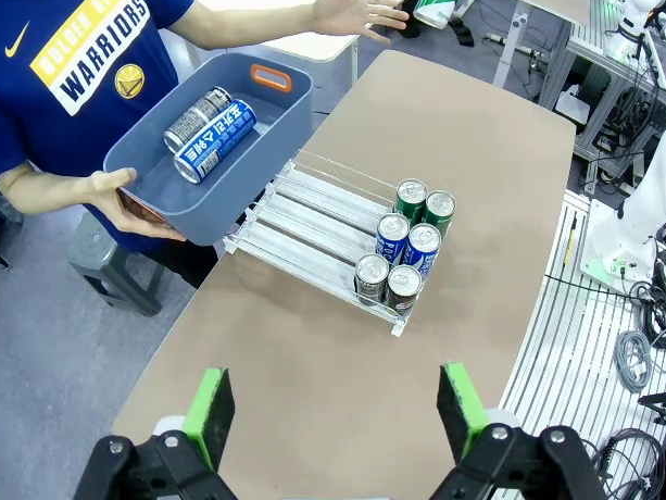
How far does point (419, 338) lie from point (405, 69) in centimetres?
73.3

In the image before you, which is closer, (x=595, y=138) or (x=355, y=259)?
(x=355, y=259)

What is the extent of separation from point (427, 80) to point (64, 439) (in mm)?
2033

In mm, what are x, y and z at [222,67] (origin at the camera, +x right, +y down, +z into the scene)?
(-188, -308, 597)

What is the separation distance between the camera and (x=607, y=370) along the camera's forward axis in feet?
2.426

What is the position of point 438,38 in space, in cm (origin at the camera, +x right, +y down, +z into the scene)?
(74.5, -150.1, 243.4)

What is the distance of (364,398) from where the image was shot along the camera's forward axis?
63.3 centimetres

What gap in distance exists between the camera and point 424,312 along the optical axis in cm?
69.5

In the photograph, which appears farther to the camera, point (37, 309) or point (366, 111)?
point (37, 309)

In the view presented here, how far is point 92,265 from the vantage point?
1292mm

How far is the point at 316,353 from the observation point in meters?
0.671

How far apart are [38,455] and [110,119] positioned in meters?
1.746

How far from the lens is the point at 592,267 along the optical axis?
84.0 cm

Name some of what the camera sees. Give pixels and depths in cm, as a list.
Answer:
- bare rails (314, 210): 79.7 cm

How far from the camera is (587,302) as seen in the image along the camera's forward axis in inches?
32.24

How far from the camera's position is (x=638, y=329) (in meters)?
0.769

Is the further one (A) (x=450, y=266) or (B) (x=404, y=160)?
(B) (x=404, y=160)

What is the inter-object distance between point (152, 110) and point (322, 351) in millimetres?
488
